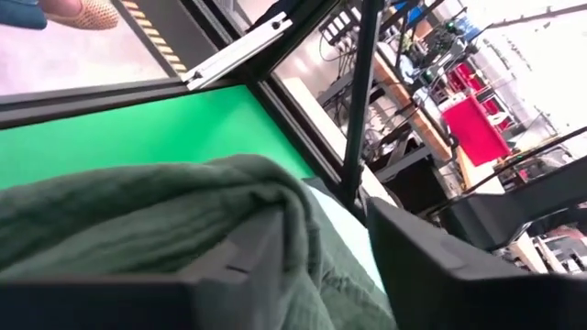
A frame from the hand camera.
Say the depth of the spot at (66, 127). Report lengths in cm. Round it. Number only. 22
Say the depth of the spot at (348, 207). Report lengths in cm. Round it. Number only. 43
Say the depth of the spot at (411, 279). Report lengths in cm. Round it. Number only. 7
